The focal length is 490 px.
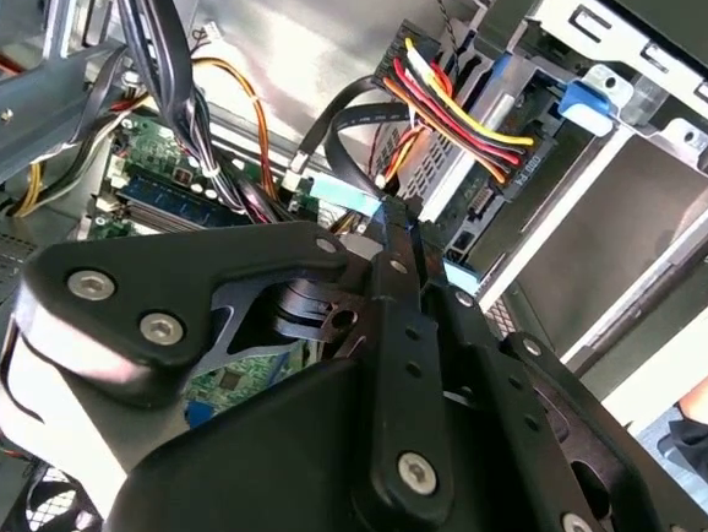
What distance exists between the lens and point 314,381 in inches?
3.14

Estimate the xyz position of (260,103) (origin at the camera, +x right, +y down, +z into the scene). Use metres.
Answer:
(-0.054, -0.093, 0.281)

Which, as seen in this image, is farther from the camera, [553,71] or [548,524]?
[553,71]

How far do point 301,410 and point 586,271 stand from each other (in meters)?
0.207

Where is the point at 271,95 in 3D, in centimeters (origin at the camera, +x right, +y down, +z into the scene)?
(-5.1, -10.5, 30.0)

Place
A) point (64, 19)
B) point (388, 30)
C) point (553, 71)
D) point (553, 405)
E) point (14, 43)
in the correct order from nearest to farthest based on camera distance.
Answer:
point (553, 405), point (553, 71), point (64, 19), point (14, 43), point (388, 30)

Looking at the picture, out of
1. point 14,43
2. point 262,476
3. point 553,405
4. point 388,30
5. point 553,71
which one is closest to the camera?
point 262,476

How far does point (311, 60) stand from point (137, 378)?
0.262m

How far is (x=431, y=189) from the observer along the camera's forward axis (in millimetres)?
191

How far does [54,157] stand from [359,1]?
211 mm

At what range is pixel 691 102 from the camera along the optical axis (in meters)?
0.141

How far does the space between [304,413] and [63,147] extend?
211 mm

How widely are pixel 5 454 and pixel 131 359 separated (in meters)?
0.339

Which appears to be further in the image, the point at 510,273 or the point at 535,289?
the point at 535,289

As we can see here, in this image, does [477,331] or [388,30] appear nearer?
[477,331]

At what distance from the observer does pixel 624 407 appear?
1.524 ft

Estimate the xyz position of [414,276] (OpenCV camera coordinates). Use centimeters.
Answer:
(1.5, 0.3, 12.1)

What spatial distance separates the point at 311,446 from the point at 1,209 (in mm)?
329

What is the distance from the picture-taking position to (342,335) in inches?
4.44

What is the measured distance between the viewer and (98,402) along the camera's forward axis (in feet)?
0.223

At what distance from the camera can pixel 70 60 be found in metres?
0.199

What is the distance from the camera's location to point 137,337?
68 mm

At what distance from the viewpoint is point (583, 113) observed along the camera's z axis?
0.483ft
